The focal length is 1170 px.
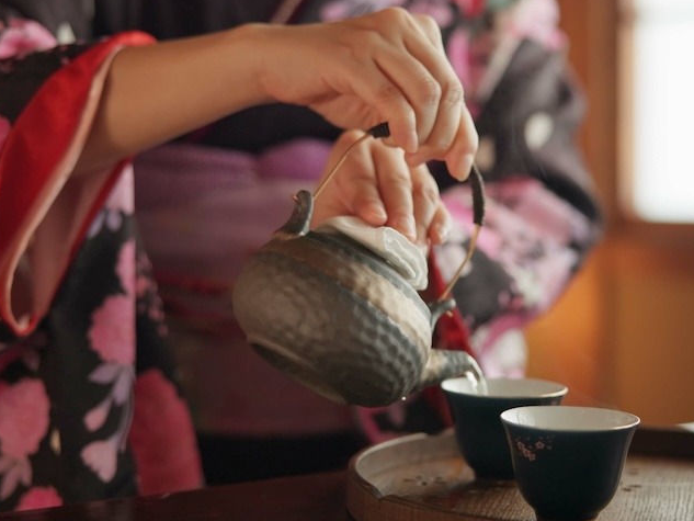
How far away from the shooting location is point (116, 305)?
1.24 meters

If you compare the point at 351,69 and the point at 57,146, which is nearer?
the point at 351,69

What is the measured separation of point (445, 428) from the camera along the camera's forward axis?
1375mm

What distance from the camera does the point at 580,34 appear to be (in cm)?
289

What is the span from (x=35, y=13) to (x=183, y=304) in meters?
0.36

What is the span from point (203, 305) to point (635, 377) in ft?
5.45

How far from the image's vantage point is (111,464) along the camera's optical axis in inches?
47.8

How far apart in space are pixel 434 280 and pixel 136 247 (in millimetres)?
340

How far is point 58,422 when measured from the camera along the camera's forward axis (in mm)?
1210

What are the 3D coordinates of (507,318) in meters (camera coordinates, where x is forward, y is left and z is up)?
(1.45, -0.20, -0.07)

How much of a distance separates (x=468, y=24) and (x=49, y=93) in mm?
717

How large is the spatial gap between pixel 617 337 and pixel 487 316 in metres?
1.54

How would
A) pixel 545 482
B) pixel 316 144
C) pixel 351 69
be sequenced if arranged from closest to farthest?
1. pixel 545 482
2. pixel 351 69
3. pixel 316 144

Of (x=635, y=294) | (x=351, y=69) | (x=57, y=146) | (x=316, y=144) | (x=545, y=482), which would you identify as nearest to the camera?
(x=545, y=482)

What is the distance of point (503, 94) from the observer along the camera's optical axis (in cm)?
162

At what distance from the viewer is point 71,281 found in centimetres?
123

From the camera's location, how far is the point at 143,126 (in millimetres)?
1119

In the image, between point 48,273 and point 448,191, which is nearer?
point 48,273

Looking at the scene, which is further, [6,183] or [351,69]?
[6,183]

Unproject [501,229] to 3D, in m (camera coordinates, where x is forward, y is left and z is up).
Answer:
(1.52, -0.20, 0.04)

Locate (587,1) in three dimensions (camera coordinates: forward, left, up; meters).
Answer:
(2.87, -0.60, 0.64)

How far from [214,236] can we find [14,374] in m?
0.28

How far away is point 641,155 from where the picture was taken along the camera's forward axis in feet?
9.51
